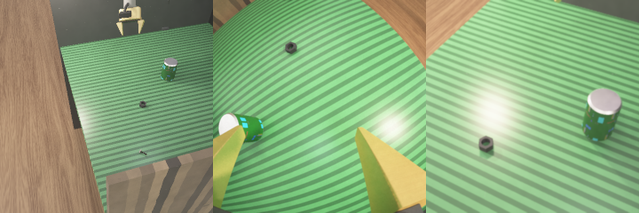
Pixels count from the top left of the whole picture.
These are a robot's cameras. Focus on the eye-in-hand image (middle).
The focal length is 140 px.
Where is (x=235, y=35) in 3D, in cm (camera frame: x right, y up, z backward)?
(-36.4, 31.2, -45.4)

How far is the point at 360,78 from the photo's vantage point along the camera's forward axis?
335 mm

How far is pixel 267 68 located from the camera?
38.8cm

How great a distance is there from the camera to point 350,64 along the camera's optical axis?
0.345 meters

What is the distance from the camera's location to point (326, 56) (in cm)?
36.0

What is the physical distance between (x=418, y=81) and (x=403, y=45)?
4.60 inches

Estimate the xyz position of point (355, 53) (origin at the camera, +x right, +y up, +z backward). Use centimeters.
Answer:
(10.3, 14.7, -34.7)

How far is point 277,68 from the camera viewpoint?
0.381 meters

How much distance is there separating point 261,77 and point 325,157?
0.988 ft

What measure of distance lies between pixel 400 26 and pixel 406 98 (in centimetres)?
153.3

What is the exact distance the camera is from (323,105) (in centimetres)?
34.0

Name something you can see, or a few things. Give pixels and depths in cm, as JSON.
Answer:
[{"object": "can", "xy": [247, 123], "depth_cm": 29.0}, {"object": "nut", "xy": [289, 46], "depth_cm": 38.0}]

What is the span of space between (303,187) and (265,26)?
1.828ft

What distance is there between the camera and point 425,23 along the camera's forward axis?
1187mm

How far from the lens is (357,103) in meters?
0.327
